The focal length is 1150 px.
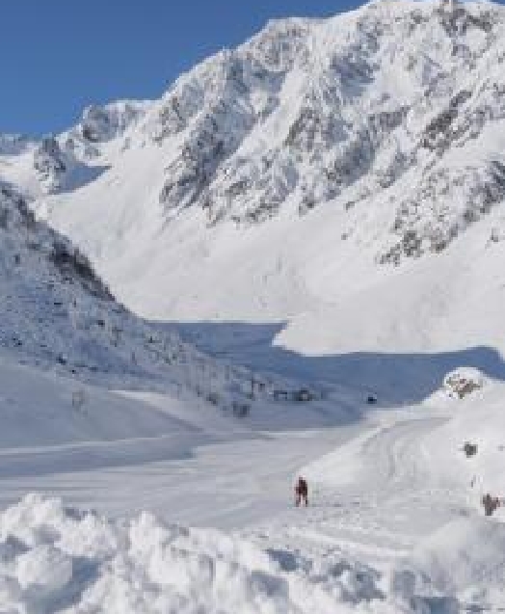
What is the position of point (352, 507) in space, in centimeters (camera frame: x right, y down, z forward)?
(286, 575, 3297)

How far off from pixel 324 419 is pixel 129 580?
59.5 m

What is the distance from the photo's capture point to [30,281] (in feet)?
227

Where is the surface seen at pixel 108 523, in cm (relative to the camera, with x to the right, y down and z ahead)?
(-177, 266, 1411)

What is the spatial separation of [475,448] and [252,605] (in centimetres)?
2770

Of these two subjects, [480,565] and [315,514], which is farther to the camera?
[315,514]

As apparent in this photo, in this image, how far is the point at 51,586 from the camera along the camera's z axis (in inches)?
516

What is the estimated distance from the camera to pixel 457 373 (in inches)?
2950

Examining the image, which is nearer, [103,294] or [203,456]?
[203,456]

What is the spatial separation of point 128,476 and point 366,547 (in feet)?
62.5

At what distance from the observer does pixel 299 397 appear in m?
78.6

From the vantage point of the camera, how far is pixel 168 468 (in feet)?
144

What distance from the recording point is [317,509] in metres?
32.4

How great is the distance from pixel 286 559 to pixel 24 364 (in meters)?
45.7

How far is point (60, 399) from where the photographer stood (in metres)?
51.6

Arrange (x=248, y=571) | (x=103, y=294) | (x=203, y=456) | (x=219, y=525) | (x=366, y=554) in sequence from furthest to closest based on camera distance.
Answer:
(x=103, y=294) > (x=203, y=456) > (x=219, y=525) > (x=366, y=554) > (x=248, y=571)

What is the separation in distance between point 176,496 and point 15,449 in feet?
35.4

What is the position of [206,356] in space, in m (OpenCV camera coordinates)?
(-3.11, 3.34, 78.12)

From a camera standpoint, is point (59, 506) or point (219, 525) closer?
point (59, 506)

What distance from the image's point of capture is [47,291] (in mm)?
68938

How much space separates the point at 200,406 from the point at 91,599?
49350mm

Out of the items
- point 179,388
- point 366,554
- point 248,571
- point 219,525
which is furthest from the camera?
point 179,388

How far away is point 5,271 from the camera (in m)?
68.6
